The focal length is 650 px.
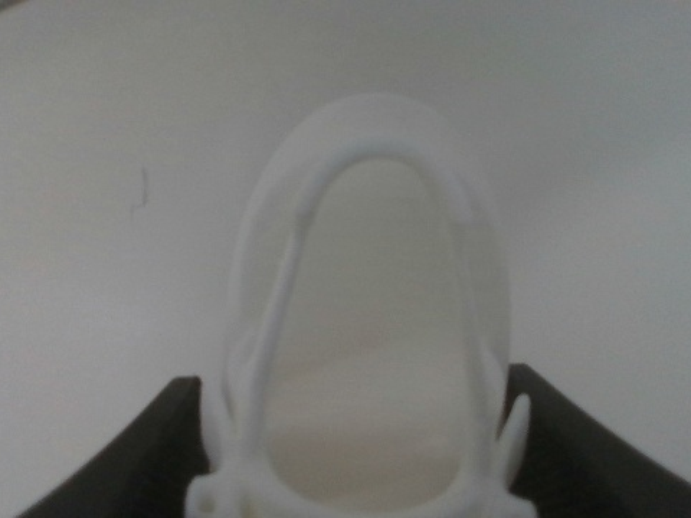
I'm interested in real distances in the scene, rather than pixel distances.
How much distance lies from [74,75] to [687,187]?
0.14 meters

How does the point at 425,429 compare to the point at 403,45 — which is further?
the point at 403,45

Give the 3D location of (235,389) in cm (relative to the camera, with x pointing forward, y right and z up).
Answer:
(13.6, -2.3, -2.7)

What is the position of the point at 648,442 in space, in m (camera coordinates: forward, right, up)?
(0.148, 0.068, -0.041)

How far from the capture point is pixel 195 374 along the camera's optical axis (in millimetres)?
142

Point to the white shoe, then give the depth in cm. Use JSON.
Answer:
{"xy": [367, 311], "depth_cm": 13.5}

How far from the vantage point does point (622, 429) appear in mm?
148

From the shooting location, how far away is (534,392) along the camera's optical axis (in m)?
0.10

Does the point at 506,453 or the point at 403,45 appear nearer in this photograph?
the point at 506,453

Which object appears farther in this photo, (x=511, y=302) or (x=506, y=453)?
(x=511, y=302)

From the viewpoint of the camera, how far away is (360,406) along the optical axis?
132mm

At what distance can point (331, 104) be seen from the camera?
15.0cm

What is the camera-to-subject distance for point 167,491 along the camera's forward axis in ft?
0.31

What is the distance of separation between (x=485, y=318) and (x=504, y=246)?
0.66 inches

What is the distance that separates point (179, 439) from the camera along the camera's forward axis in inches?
3.95

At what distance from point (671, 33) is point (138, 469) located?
14.3 cm

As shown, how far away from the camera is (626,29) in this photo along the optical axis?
0.491 feet

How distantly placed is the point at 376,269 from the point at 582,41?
0.07 metres
